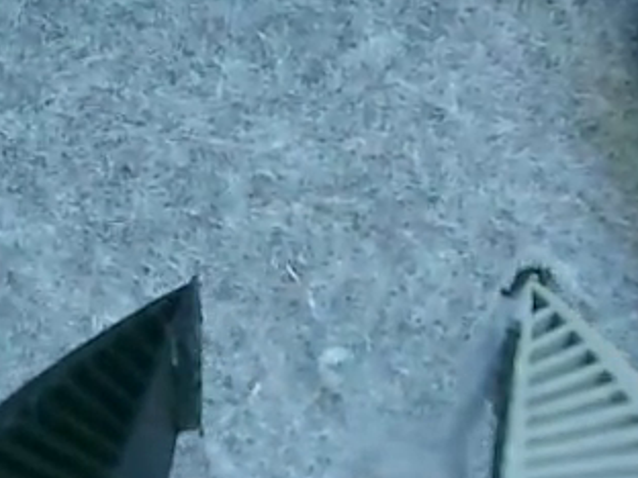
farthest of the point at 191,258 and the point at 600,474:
the point at 191,258
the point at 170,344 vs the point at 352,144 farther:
the point at 352,144
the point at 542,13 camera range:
18 centimetres
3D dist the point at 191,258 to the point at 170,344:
6 centimetres
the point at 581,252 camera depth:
19 centimetres
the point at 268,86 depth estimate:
18 centimetres
